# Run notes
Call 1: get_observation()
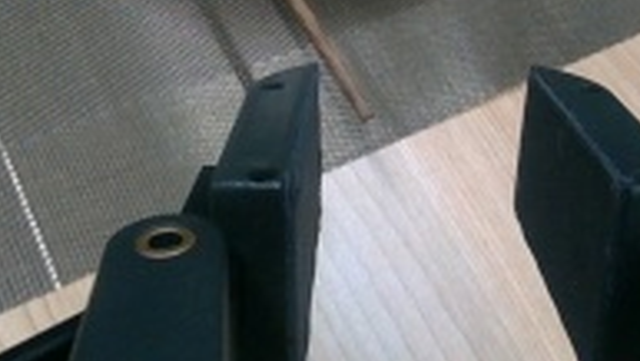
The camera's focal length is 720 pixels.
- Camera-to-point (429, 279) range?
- 24.6 centimetres
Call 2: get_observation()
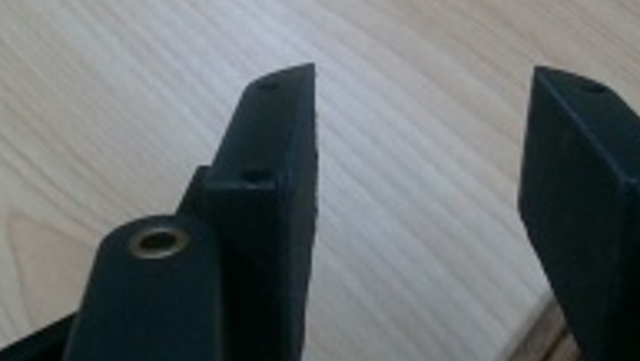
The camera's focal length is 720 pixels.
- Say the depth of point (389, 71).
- 22.4 centimetres
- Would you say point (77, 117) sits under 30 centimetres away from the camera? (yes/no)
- yes
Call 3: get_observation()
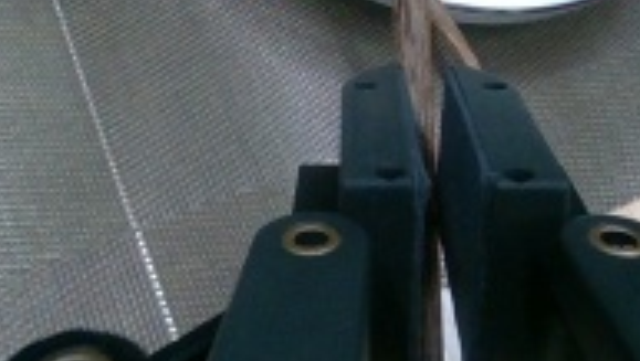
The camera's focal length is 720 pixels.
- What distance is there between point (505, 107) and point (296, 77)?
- 14.9 centimetres
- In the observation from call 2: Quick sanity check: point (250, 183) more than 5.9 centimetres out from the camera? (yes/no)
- yes
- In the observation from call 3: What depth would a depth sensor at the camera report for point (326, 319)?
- 6.4 centimetres
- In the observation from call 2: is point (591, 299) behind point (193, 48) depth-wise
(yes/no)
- no
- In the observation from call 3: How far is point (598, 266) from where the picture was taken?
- 6.8 centimetres
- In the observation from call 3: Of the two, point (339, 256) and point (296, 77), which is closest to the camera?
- point (339, 256)
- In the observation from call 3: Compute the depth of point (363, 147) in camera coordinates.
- 8.7 centimetres
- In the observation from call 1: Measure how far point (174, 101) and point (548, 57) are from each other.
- 15.8 centimetres
